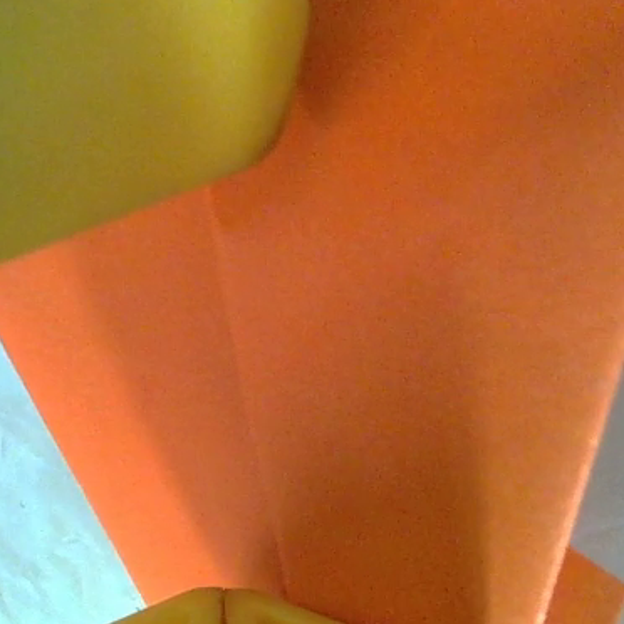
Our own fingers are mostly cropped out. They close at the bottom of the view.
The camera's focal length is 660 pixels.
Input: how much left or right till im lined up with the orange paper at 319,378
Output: Maybe 11 mm to the right.
